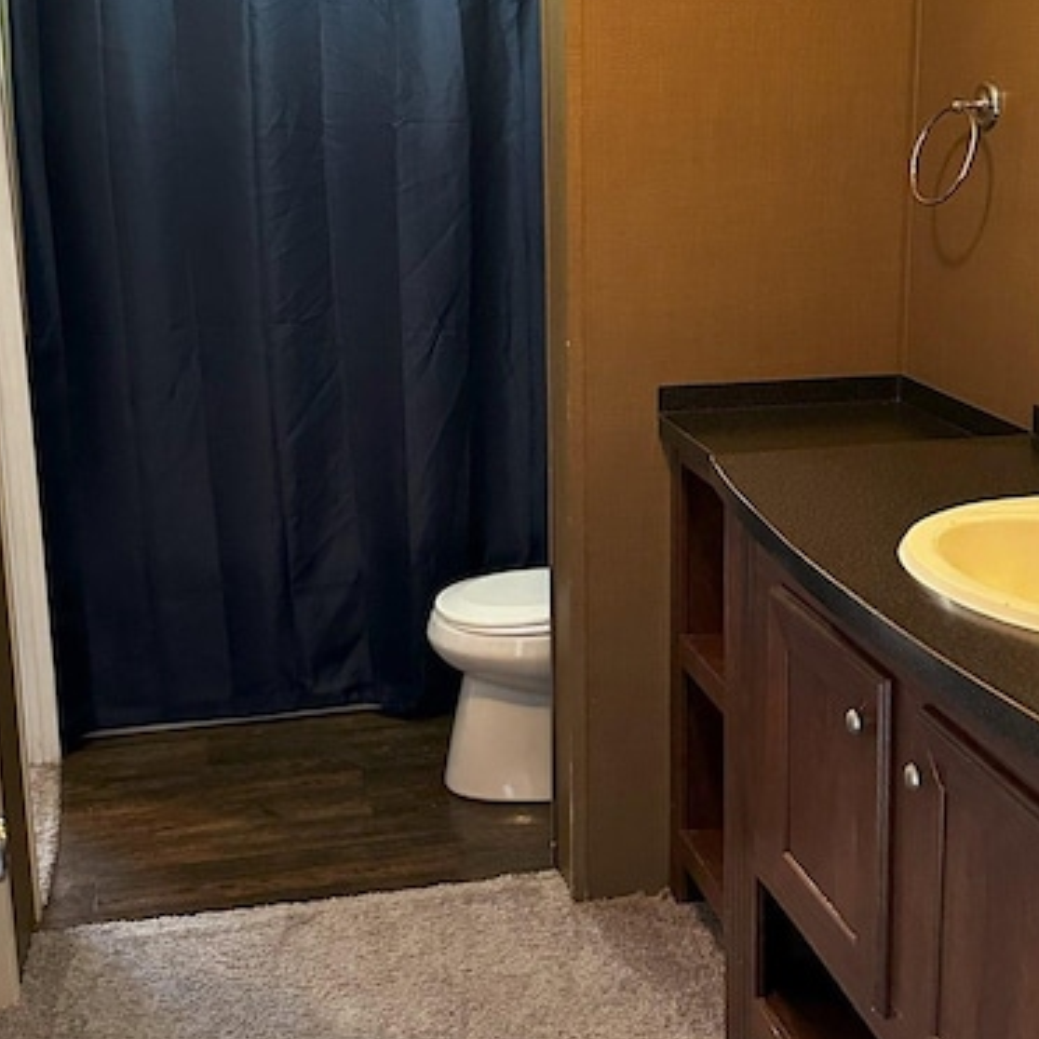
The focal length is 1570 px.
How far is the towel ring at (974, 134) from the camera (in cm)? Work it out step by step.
Endpoints: (989, 83), (925, 208)
Physical size ≈ 22.3 cm
Size in the image = √((989 - 925)² + (208 - 83)²) = 140 px
Distance from the camera = focal length · physical size / size in the image = 1570 · 22.3 / 140 = 250.1 cm
